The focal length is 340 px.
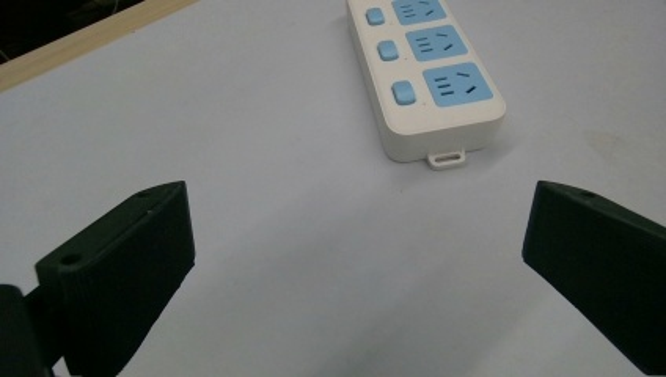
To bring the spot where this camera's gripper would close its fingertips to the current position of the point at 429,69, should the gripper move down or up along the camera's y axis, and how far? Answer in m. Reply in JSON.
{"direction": "up", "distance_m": 0.077}

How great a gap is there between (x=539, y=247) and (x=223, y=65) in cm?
27.6

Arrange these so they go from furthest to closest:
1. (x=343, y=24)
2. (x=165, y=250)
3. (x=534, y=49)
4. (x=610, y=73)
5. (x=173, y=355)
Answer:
(x=343, y=24) → (x=534, y=49) → (x=610, y=73) → (x=173, y=355) → (x=165, y=250)

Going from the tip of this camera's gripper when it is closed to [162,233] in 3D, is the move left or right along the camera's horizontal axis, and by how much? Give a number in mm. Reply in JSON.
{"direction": "left", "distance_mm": 48}

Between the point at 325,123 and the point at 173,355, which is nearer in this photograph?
the point at 173,355

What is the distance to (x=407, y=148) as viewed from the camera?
0.202m

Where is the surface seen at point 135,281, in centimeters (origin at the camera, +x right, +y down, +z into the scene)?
(-4.0, 1.9, 6.9)

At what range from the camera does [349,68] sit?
269 mm

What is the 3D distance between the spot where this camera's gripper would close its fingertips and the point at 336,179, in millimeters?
104

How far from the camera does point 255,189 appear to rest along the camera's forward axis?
8.59 inches

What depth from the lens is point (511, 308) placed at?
0.165 metres

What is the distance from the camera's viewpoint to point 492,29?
275 millimetres

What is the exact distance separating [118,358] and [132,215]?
0.091 ft

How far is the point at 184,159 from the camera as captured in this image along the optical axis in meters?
0.238

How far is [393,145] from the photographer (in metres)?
0.204

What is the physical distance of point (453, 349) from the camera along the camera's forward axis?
159 mm

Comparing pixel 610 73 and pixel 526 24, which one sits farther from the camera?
pixel 526 24

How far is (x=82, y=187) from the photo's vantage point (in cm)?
23.4

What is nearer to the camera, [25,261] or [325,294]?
[325,294]

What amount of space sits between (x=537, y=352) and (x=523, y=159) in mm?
110

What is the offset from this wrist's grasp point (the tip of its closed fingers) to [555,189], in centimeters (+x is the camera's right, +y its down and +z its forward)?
(4.5, -0.2, -2.9)

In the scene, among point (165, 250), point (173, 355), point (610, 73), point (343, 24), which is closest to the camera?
point (165, 250)

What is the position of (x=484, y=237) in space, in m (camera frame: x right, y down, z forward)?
(0.082, 0.027, 0.185)

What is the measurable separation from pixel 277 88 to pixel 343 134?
0.072 m

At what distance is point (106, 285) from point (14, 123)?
0.315 m

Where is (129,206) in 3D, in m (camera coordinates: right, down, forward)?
(-0.046, 0.004, 0.076)

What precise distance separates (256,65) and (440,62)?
150 mm
